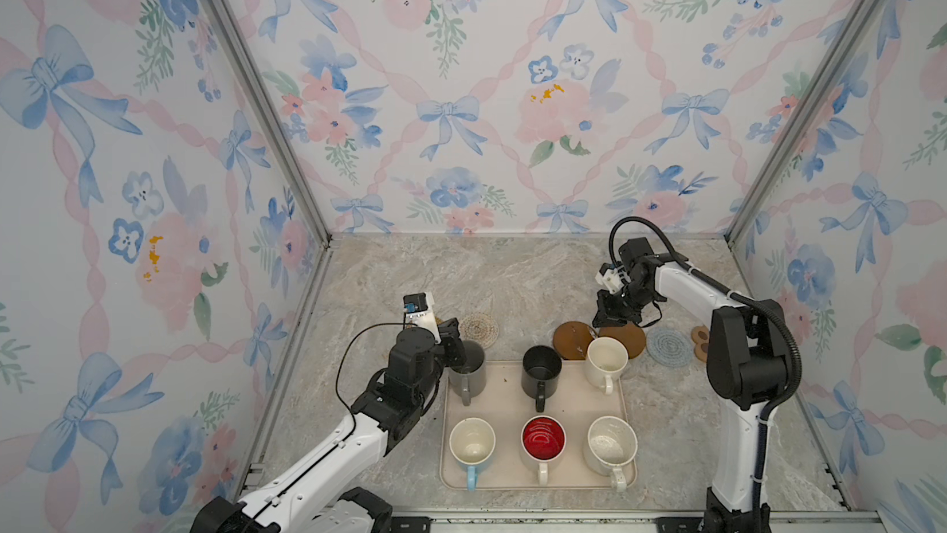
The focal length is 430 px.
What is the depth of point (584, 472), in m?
0.821
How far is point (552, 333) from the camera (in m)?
1.028
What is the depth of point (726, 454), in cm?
64.1
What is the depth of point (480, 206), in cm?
118.8
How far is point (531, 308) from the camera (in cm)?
107.4
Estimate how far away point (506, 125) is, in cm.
101.1
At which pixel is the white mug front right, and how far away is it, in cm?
(611, 442), 85.3 cm
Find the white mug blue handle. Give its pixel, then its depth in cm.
(472, 442), 84.4 cm
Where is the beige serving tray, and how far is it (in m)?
(577, 403), 0.918 m
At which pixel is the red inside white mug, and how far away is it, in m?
(543, 437), 0.854 m
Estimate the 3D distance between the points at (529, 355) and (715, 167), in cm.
68.9
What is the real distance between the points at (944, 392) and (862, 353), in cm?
16.2
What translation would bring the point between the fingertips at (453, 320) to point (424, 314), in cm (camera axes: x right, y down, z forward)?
-3.6, -2.0, -10.8
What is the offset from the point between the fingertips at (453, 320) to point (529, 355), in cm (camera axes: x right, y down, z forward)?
15.0, 7.6, 5.3
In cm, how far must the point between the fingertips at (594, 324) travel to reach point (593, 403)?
18.2
